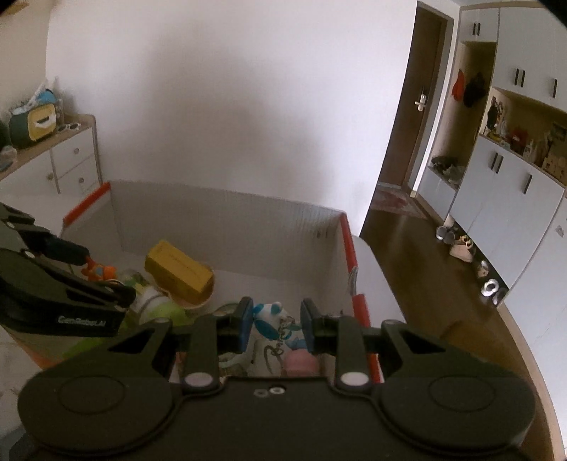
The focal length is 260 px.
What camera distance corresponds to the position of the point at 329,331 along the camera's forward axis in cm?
10.2

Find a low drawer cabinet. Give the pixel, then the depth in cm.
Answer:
(71,160), 76.3 cm

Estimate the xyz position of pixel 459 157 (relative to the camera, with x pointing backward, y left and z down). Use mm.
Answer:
(-2092, -1815, -856)

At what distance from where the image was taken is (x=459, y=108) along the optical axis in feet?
6.145

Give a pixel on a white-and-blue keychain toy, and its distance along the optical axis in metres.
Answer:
(269, 319), 0.133 metres

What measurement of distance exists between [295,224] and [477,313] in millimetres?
1678

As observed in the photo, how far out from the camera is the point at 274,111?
904 millimetres

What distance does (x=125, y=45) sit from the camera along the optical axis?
2.274ft

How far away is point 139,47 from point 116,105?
0.860 ft

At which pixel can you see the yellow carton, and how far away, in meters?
(177, 271), 0.247 meters

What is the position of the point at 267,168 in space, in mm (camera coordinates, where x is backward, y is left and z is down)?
(-1043, 41, -299)

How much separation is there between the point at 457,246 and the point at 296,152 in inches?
61.22

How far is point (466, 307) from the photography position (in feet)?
4.344

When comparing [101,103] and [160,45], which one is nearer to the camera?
[160,45]

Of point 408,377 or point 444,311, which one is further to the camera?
point 444,311

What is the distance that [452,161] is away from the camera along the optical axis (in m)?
2.097

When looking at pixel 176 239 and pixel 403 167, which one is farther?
pixel 403 167

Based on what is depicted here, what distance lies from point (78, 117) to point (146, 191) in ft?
3.423

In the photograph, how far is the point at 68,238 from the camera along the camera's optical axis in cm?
19.8

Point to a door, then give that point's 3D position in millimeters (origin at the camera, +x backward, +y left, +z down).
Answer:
(422, 99), at (-2044, -1424, -1408)

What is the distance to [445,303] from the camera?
4.430 ft
